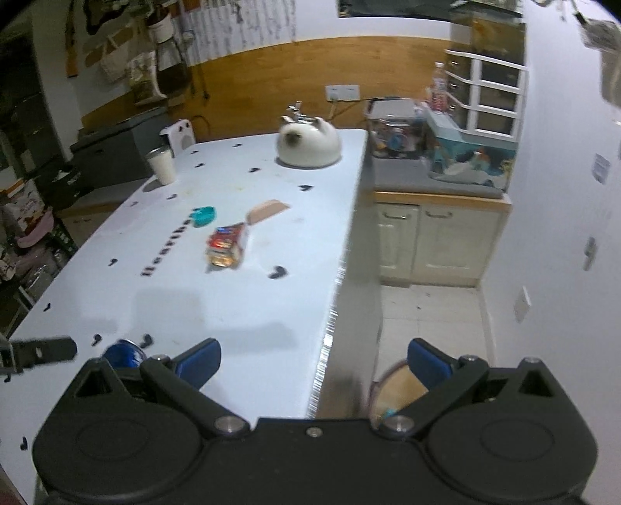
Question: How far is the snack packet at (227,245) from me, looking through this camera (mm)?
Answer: ~457 mm

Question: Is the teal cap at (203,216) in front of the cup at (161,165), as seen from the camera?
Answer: yes

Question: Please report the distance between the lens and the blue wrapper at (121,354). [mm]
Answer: ~292 mm

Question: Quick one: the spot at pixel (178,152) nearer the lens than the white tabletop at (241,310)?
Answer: no

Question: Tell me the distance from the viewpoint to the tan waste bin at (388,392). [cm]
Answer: ~57.4 cm

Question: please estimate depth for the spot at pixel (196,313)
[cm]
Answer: ~39.2 cm

